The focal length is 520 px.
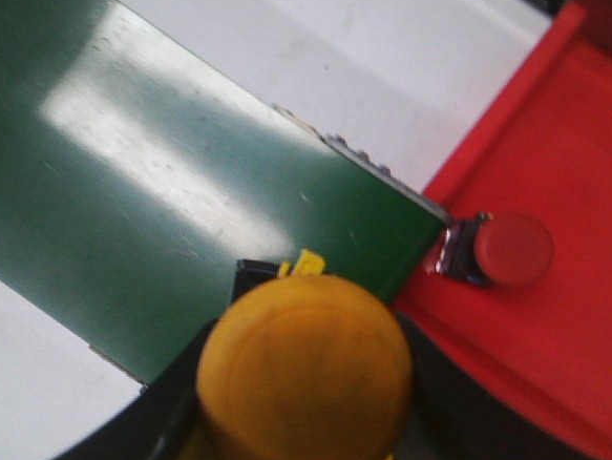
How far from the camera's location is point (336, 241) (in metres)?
0.260

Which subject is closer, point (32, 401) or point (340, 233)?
point (340, 233)

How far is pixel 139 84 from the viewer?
0.262 m

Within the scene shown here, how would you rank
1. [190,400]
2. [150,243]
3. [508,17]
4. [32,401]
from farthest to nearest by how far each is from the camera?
1. [508,17]
2. [32,401]
3. [150,243]
4. [190,400]

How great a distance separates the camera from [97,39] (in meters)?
0.264

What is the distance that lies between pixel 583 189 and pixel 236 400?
0.316m

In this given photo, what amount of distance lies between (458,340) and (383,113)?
5.82 inches

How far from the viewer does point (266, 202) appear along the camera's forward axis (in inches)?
10.24

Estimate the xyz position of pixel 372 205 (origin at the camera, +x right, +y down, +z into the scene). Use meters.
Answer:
(0.033, -0.012, 0.261)

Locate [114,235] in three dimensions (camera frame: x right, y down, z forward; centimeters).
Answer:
(-9.5, 0.3, 25.8)

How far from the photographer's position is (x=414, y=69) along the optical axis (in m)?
0.336

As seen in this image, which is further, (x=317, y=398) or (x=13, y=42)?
(x=13, y=42)

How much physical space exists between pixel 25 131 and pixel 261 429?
0.770 feet

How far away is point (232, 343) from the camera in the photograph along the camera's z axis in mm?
88

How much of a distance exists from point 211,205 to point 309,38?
145mm

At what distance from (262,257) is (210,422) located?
0.567ft

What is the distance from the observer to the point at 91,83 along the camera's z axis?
10.32 inches

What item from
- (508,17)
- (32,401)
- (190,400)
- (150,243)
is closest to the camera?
(190,400)

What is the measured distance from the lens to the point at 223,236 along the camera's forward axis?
10.18 inches

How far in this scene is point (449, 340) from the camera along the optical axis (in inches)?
11.79

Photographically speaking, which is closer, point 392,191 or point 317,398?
point 317,398

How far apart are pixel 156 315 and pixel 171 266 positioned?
25mm

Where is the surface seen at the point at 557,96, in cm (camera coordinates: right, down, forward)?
(16.4, -8.7, 33.9)
